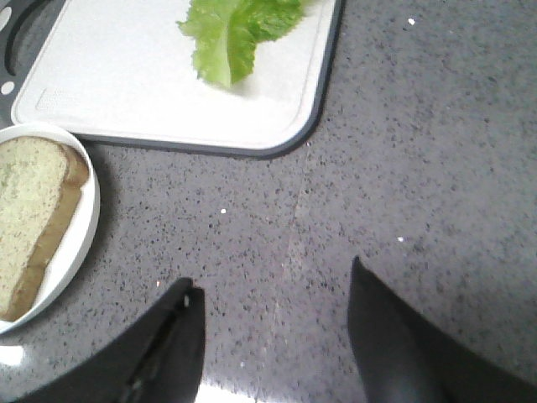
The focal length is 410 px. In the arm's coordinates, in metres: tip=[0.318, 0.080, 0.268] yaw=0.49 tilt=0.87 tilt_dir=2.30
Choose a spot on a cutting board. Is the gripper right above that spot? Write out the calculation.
Cutting board: at (152, 93)
Going straight down, the gripper lands at: (345, 359)
Offset right in the picture ≈ -0.145 m
Offset up in the picture ≈ 0.223 m
Picture right, in the arm's axes = (cos(yaw), sin(yaw)) = (cos(0.49), sin(0.49)) = (0.882, 0.471)
Picture up, in the arm's axes = (-sin(yaw), cos(yaw)) = (-0.471, 0.882)
Move = offset right × picture right + offset up × picture up = -0.145 × (0.882, 0.471) + 0.223 × (-0.471, 0.882) = (-0.233, 0.128) m
New position = tip + move = (0.318, 0.080) + (-0.233, 0.128) = (0.085, 0.208) m
Length of the move = √((-0.233)² + 0.128²) = 0.266 m
Lined up (within 0.02 m)? 0.266 ≥ 0.02, so no
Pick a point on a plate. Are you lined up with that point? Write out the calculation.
Plate: at (85, 218)
Going straight down, the gripper lands at: (345, 359)
Offset right in the picture ≈ -0.190 m
Offset up in the picture ≈ 0.107 m
Picture right, in the arm's axes = (cos(yaw), sin(yaw)) = (cos(0.49), sin(0.49)) = (0.882, 0.471)
Picture up, in the arm's axes = (-sin(yaw), cos(yaw)) = (-0.471, 0.882)
Move = offset right × picture right + offset up × picture up = -0.190 × (0.882, 0.471) + 0.107 × (-0.471, 0.882) = (-0.218, 0.005) m
New position = tip + move = (0.318, 0.080) + (-0.218, 0.005) = (0.100, 0.085) m
Length of the move = √((-0.218)² + 0.005²) = 0.218 m
Lined up (within 0.02 m)? 0.218 ≥ 0.02, so no
